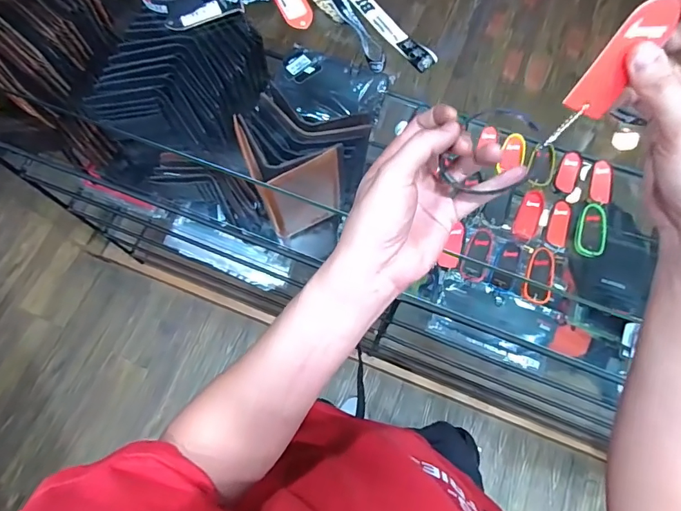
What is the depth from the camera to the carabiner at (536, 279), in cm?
65.2
